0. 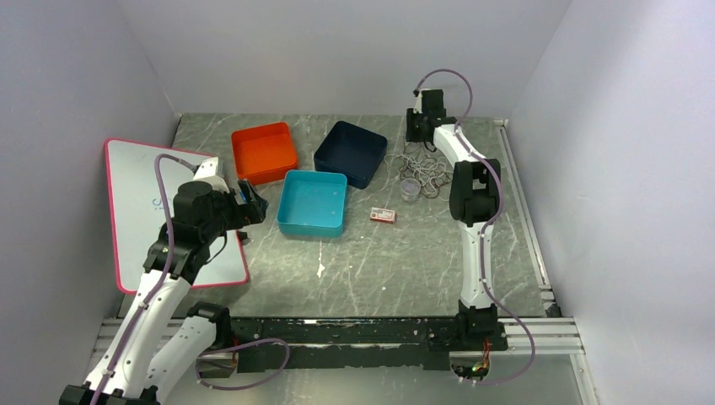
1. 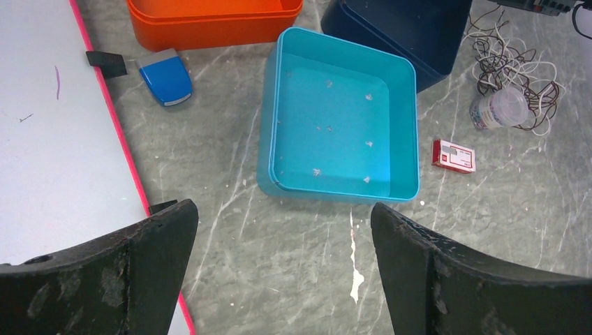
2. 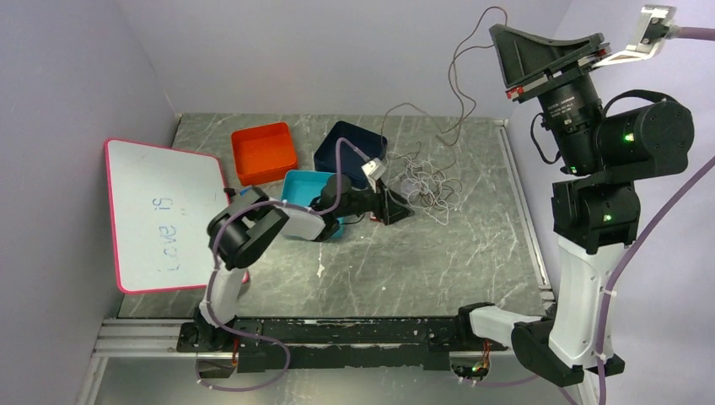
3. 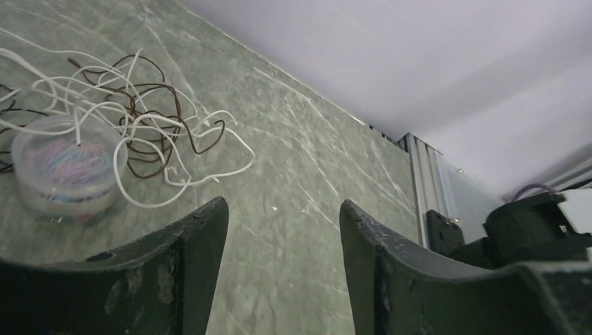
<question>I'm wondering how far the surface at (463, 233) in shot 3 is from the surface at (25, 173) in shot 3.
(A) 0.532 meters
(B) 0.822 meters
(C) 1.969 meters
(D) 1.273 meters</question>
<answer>A</answer>
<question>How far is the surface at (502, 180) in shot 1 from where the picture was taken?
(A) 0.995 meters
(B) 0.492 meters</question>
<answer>B</answer>
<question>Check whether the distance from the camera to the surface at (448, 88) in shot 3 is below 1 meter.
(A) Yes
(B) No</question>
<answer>A</answer>
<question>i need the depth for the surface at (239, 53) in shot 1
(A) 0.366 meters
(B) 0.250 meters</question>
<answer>A</answer>
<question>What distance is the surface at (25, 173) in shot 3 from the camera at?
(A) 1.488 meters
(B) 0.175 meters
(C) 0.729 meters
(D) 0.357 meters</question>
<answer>B</answer>
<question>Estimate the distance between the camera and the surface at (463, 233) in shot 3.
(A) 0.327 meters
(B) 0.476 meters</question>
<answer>B</answer>
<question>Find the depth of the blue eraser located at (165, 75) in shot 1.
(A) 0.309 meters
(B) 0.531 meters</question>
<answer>A</answer>
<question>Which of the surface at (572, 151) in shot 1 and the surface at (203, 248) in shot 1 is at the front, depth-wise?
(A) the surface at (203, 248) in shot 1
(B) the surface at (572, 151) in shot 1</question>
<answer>A</answer>
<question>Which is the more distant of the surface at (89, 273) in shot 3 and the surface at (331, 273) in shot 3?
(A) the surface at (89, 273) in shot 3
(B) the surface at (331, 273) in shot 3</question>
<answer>B</answer>
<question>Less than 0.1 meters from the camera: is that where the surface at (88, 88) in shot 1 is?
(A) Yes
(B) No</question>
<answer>B</answer>
